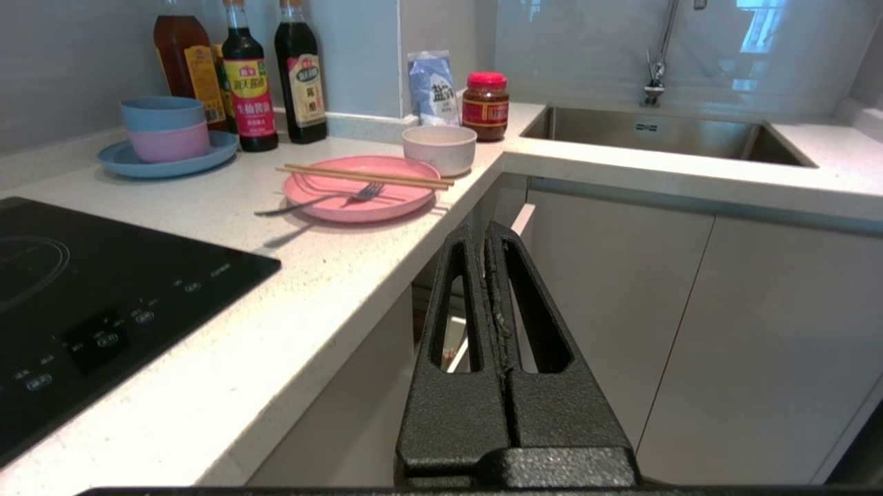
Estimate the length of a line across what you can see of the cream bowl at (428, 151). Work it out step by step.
Physical size ≈ 10.8 cm
Opposite edges: (403, 151), (474, 151)
Size in the image = 474 - 403 = 71 px
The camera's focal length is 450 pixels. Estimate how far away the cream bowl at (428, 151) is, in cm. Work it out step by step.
Depth = focal length × physical size / size in the image = 450 × 10.8 / 71 = 68.5 cm
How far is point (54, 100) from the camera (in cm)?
66.8
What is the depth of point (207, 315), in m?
0.38
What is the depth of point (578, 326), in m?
0.95
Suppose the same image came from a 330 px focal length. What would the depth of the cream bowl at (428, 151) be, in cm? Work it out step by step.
Depth = focal length × physical size / size in the image = 330 × 10.8 / 71 = 50.2 cm
